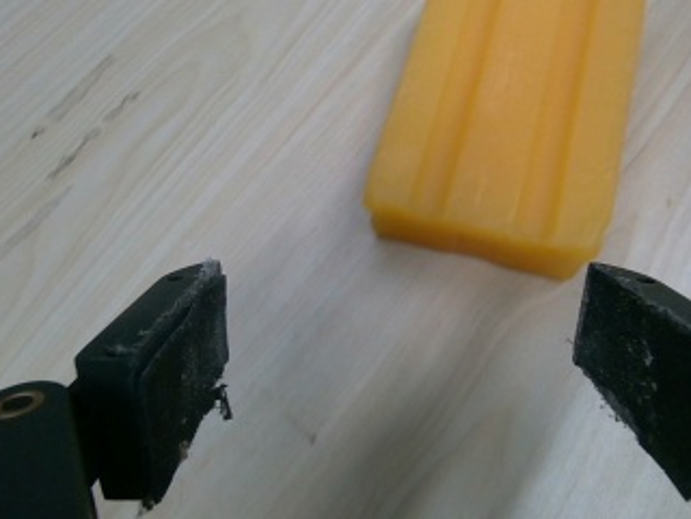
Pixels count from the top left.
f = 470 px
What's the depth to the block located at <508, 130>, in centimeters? 13.9 cm
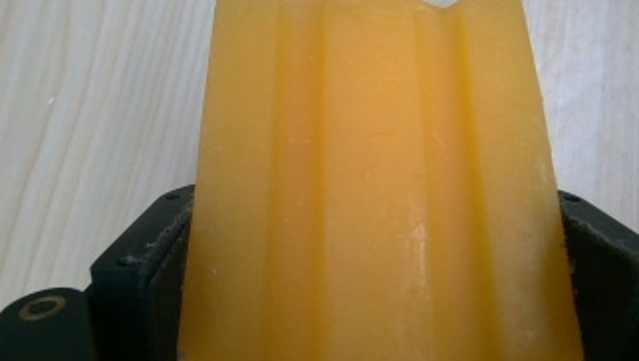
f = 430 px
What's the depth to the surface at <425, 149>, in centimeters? 8.0 cm
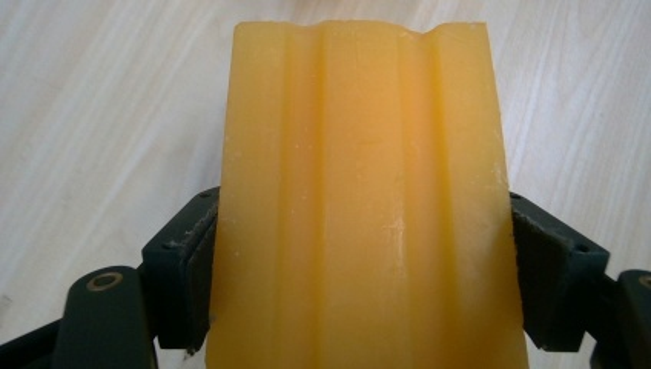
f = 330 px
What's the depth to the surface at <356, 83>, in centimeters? 8.1 cm
